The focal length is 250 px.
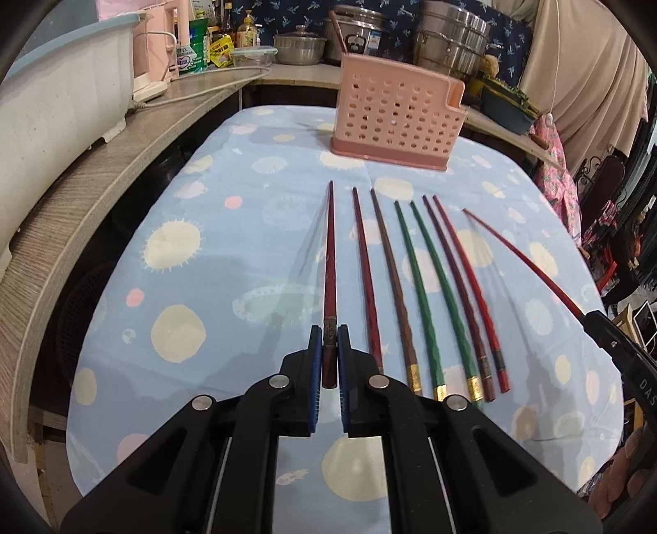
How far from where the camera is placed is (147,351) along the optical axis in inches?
5.79

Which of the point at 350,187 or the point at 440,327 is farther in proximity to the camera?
the point at 350,187

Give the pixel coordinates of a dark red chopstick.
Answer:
[329, 263]

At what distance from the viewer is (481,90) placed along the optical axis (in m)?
0.635

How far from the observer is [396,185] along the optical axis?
0.981 ft

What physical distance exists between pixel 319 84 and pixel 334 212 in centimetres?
47.4

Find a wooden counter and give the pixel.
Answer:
(103, 164)

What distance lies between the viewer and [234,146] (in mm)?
320

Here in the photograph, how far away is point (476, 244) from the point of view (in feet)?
0.838

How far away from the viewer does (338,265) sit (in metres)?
0.215

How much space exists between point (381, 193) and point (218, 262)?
19.3cm

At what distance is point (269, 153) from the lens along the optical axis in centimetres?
31.5

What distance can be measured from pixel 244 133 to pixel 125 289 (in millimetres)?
298

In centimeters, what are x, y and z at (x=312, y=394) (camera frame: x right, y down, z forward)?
(-0.5, 3.9, 6.9)

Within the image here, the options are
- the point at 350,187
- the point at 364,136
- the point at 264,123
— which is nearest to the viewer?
the point at 350,187

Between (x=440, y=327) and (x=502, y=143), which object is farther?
(x=502, y=143)

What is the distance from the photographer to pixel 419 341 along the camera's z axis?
0.181 metres

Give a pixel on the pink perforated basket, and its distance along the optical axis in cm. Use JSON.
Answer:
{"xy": [396, 113], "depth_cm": 28.0}

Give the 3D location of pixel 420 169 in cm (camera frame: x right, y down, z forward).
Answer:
(13.5, -14.4, 33.9)

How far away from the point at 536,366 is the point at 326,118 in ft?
1.627
